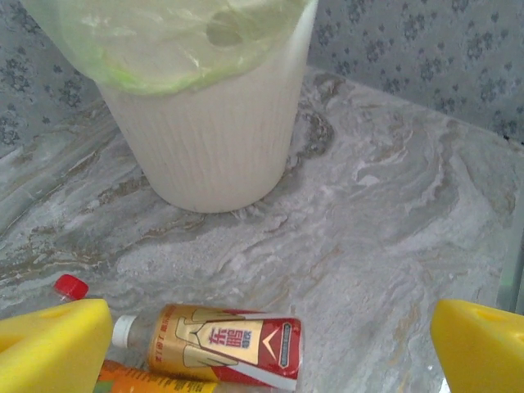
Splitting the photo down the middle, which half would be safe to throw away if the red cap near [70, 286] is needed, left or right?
right
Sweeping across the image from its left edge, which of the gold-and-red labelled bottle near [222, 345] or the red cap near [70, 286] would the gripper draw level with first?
the red cap
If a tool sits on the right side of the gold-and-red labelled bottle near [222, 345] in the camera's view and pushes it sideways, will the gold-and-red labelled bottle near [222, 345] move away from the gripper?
yes
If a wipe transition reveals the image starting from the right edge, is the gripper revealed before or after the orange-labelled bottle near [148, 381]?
before
